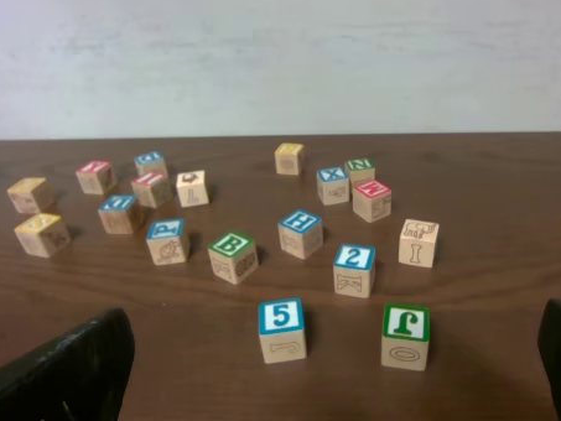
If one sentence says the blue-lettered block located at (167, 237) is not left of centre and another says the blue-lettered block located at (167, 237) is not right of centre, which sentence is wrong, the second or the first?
The first

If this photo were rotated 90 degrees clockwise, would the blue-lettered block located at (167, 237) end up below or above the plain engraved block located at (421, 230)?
Above

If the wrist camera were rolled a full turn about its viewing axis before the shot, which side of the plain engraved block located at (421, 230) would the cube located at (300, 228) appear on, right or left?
Left

